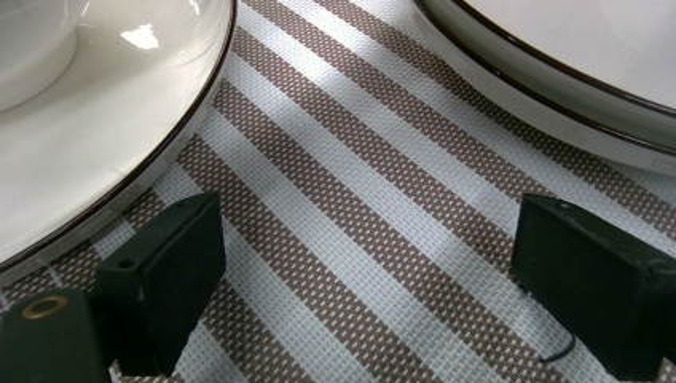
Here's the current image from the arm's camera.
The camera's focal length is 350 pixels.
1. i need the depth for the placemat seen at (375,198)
10.8 cm.
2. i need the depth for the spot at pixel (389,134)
12.0 cm.
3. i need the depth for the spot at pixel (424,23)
10.5 cm.
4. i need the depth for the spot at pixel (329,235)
10.3 cm.
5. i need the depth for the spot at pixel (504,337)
9.0 cm.
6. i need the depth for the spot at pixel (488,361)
8.7 cm.
